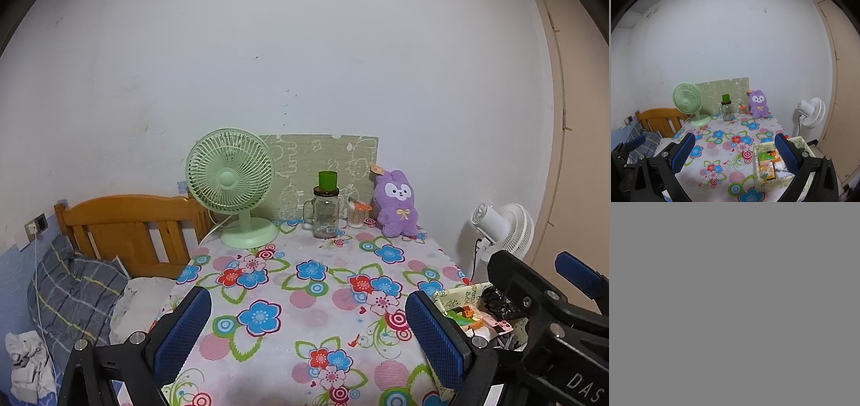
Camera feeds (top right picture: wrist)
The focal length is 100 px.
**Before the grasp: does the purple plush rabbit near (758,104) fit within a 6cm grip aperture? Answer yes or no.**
no

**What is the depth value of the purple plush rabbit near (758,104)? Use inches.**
26.2in

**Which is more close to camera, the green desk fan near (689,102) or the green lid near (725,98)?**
the green desk fan

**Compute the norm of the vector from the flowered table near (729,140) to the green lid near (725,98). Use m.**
0.281m

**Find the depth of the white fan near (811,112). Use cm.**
60.0cm

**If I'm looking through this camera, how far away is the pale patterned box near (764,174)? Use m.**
0.229m

